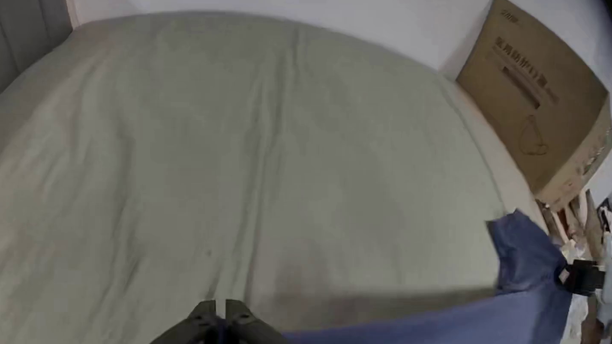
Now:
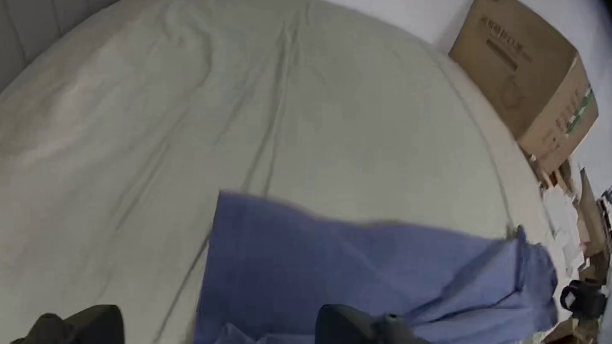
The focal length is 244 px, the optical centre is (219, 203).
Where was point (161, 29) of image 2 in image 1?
[69, 116]
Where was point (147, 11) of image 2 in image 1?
[71, 69]
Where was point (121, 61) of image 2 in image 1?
[8, 196]
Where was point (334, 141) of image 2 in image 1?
out of view
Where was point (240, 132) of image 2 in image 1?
out of view
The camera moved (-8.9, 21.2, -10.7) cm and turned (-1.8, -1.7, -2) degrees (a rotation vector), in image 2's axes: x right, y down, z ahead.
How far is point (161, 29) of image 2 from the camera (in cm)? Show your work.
Match in image 1: (69, 116)
Lens distortion: too large to triangulate
Depth ≈ 41.0 cm
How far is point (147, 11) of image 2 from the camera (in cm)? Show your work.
Match in image 1: (71, 69)
Lens distortion: too large to triangulate
Depth ≈ 49.3 cm
